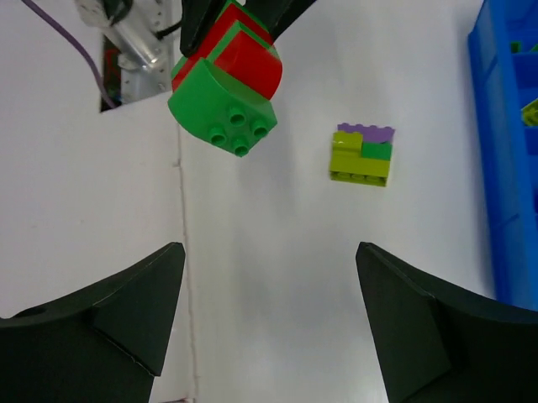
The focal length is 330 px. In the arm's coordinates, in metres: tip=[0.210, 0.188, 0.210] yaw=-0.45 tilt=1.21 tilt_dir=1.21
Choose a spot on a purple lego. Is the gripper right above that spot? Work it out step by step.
Purple lego: at (372, 133)
Where the gripper would land: (322, 294)
Offset right in the picture ≈ 0.068 m
Offset up in the picture ≈ 0.166 m
Picture right, in the arm's axes = (cos(yaw), sin(yaw)) = (cos(-0.45), sin(-0.45)) = (0.900, -0.435)
Picture up, in the arm's axes = (-sin(yaw), cos(yaw)) = (0.435, 0.900)
Move = offset right × picture right + offset up × picture up = 0.068 × (0.900, -0.435) + 0.166 × (0.435, 0.900) = (0.133, 0.120) m
New position = tip + move = (0.210, 0.188) + (0.133, 0.120) = (0.343, 0.308) m
Length of the move = √(0.133² + 0.120²) = 0.179 m
Lined up (within 0.02 m)? 0.179 ≥ 0.02, so no
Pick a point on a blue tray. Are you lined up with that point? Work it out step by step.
Blue tray: at (505, 75)
Where the gripper would land: (322, 294)
Offset right in the picture ≈ 0.183 m
Offset up in the picture ≈ 0.176 m
Picture right, in the arm's axes = (cos(yaw), sin(yaw)) = (cos(-0.45), sin(-0.45)) = (0.900, -0.435)
Picture up, in the arm's axes = (-sin(yaw), cos(yaw)) = (0.435, 0.900)
Move = offset right × picture right + offset up × picture up = 0.183 × (0.900, -0.435) + 0.176 × (0.435, 0.900) = (0.241, 0.079) m
New position = tip + move = (0.210, 0.188) + (0.241, 0.079) = (0.451, 0.267) m
Length of the move = √(0.241² + 0.079²) = 0.254 m
Lined up (within 0.02 m)? 0.254 ≥ 0.02, so no
